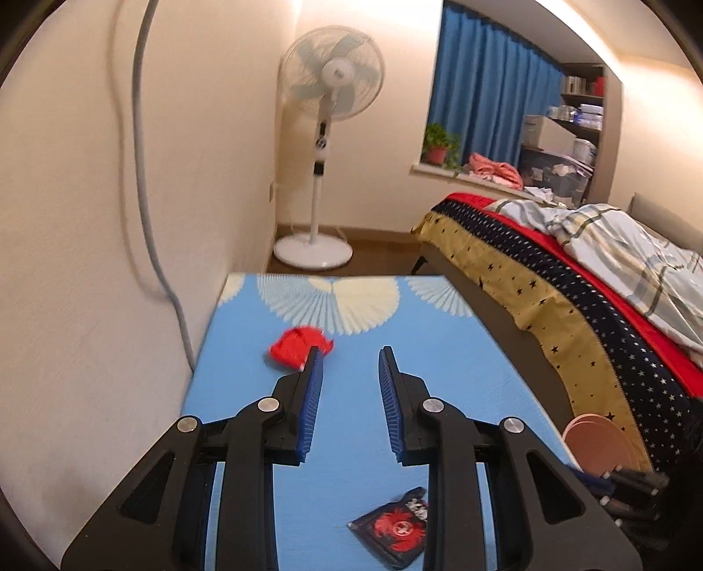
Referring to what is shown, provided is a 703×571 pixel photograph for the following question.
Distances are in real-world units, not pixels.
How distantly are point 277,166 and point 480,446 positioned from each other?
4.610 ft

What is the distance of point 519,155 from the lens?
2007 mm

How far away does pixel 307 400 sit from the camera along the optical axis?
0.277ft

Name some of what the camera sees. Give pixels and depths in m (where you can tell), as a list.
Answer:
- wall cable [140,175]
- bed [570,281]: 0.468 m
- crumpled red wrapper [300,346]: 0.343 m
- standing fan [320,150]: 1.098 m
- blue table [439,352]: 0.393 m

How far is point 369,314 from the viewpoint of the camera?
45.7 centimetres

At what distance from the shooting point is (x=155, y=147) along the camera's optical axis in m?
0.168

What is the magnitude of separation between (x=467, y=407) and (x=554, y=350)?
1.192 feet

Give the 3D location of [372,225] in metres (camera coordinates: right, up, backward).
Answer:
(0.122, 0.365, -1.575)

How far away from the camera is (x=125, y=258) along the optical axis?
15.5 cm

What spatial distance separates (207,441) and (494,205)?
0.978m

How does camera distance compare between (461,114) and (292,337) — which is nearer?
(292,337)

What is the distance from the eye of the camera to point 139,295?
0.178m

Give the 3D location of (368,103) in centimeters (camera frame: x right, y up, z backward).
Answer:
(7.0, 79.9, -98.5)

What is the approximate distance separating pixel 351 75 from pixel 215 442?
3.801 ft

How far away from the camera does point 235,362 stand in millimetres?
320

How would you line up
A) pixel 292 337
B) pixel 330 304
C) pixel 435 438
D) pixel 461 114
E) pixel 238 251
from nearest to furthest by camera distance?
pixel 435 438
pixel 292 337
pixel 330 304
pixel 238 251
pixel 461 114

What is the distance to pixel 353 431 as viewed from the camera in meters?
0.269
